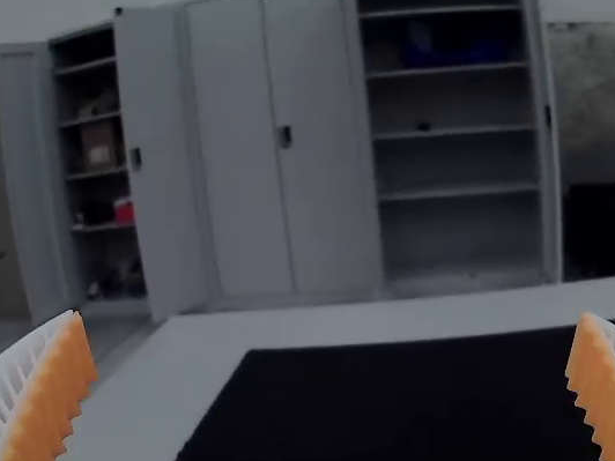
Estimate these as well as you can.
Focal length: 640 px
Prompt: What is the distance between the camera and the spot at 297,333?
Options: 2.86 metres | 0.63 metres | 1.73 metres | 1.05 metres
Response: 1.05 metres

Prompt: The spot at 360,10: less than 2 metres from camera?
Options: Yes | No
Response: No

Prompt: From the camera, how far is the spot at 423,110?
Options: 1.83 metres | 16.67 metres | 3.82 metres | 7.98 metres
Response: 3.82 metres

